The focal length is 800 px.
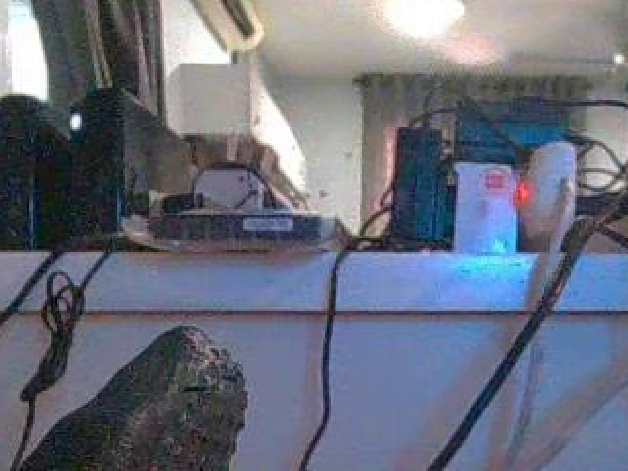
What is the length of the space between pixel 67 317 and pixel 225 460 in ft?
1.25

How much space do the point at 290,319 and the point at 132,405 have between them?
40.9 centimetres

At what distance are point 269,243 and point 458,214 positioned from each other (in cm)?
15.3

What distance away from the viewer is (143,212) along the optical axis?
0.58 meters

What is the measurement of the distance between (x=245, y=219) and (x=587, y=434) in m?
0.25

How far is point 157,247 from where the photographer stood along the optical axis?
0.47 meters

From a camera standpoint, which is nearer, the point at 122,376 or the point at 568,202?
the point at 122,376

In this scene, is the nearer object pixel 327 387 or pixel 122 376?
pixel 122 376

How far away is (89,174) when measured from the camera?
559 millimetres

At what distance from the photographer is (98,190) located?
21.84 inches

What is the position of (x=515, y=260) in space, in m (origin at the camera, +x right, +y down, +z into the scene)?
(0.121, 0.016, 0.468)

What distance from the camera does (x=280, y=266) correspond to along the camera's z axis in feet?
1.59

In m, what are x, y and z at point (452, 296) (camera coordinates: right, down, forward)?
(0.084, 0.037, 0.472)

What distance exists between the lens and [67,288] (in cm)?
47.9

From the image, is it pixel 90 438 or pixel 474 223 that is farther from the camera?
pixel 474 223

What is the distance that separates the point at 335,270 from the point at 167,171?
0.23 meters

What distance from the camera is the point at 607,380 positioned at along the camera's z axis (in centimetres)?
46.7

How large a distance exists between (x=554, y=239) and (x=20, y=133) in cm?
36.6

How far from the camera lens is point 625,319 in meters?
0.47

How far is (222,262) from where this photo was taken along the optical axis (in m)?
0.49

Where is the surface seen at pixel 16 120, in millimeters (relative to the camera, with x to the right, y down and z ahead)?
(-199, -76, 579)
